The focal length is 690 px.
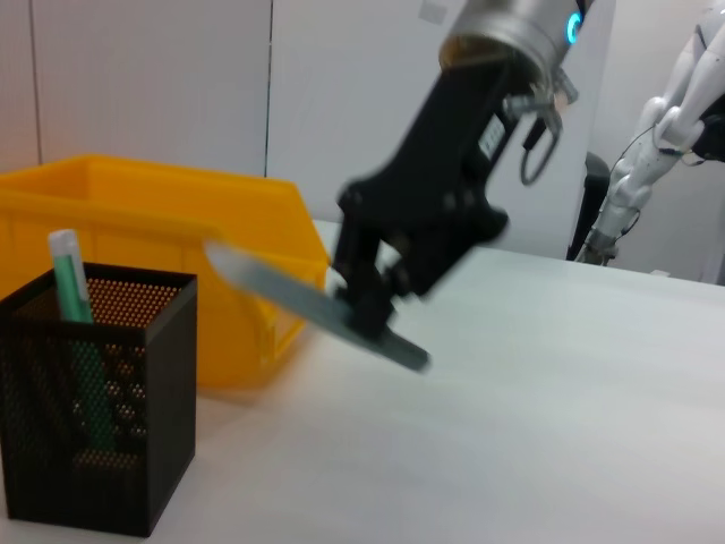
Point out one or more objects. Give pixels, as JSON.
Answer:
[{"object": "knife", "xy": [284, 295]}]

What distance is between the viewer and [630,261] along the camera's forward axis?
2.609 metres

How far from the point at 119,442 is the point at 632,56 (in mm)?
2464

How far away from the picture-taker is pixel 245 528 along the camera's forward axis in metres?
0.346

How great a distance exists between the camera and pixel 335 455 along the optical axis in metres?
0.411

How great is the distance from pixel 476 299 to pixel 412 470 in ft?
0.990

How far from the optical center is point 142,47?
63.0 cm

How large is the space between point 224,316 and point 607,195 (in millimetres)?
1727

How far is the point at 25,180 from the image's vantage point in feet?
1.665

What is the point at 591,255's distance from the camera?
2052mm

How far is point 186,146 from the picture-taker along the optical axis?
2.399ft

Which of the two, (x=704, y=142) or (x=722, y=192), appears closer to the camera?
(x=704, y=142)

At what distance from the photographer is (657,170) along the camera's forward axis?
5.986ft

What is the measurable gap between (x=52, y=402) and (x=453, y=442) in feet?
0.778

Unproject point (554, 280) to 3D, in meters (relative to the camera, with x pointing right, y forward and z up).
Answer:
(0.215, 0.748, -0.006)

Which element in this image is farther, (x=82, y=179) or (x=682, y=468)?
(x=82, y=179)

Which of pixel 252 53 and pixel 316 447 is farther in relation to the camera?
pixel 252 53

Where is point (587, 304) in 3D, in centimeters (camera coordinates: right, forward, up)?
(23.0, 68.8, -2.9)
